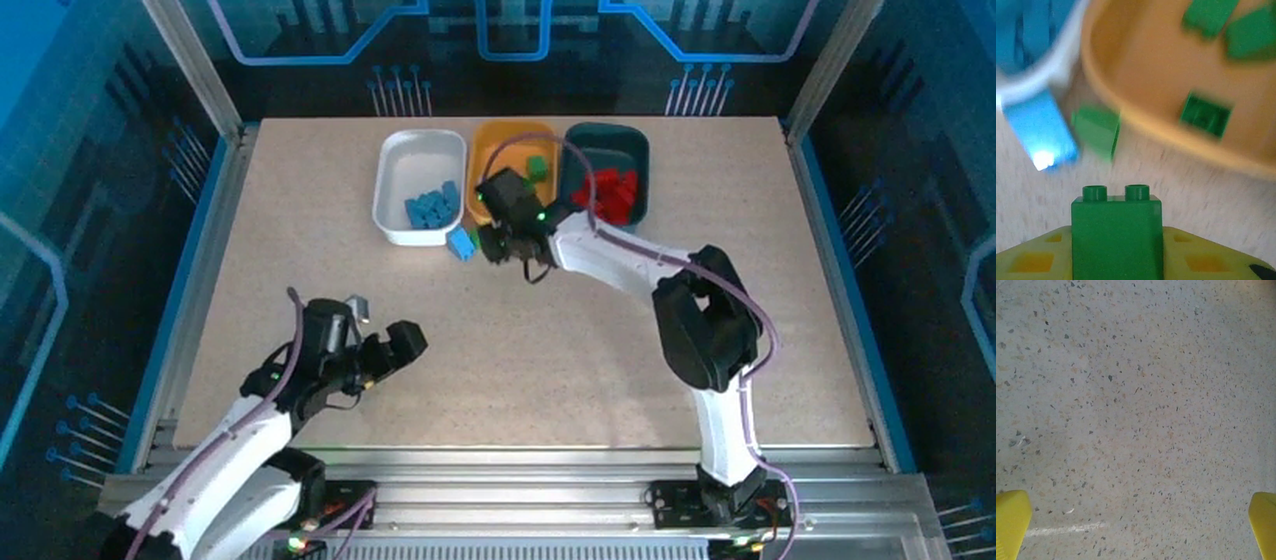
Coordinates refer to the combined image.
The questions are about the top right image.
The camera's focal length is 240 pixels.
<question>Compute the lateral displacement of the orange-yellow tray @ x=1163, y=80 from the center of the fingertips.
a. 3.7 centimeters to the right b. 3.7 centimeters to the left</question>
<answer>a</answer>
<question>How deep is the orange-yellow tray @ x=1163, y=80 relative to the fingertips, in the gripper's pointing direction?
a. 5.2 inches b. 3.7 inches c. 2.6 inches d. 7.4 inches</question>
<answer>a</answer>
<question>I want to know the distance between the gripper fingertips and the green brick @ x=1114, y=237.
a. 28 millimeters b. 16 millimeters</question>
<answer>b</answer>
